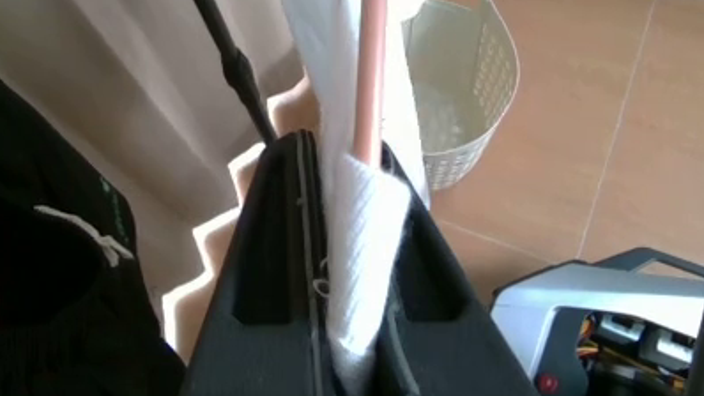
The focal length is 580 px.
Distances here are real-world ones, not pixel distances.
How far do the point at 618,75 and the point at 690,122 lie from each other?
0.648 ft

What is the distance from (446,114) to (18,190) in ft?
3.913

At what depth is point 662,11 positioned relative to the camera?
154.3 cm

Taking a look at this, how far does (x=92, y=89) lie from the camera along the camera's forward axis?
818mm

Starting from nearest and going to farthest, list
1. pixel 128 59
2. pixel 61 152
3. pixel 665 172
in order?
pixel 61 152 → pixel 128 59 → pixel 665 172

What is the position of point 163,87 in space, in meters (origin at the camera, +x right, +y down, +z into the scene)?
(-0.336, -0.198, 0.976)

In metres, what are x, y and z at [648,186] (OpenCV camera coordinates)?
(0.677, -0.028, 1.393)

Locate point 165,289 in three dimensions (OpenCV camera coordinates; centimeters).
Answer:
(-45.9, 22.4, 136.3)

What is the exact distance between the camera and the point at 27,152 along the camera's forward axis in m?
0.487

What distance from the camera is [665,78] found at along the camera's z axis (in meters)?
1.481

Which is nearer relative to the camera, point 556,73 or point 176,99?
point 176,99

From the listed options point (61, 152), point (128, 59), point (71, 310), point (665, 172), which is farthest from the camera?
point (665, 172)

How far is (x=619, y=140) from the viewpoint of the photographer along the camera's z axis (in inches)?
56.75

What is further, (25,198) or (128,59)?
(128,59)

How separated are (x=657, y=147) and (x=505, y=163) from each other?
1.127ft

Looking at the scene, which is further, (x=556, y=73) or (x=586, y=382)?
(x=556, y=73)

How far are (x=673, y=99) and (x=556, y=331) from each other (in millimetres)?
730

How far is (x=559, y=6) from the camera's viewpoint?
1.592m

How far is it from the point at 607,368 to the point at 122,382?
95.5 centimetres

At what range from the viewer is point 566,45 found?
1.548 metres

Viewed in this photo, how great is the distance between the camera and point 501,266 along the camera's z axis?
4.503 ft

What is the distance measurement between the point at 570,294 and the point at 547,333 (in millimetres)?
82

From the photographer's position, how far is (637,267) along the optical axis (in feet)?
3.648
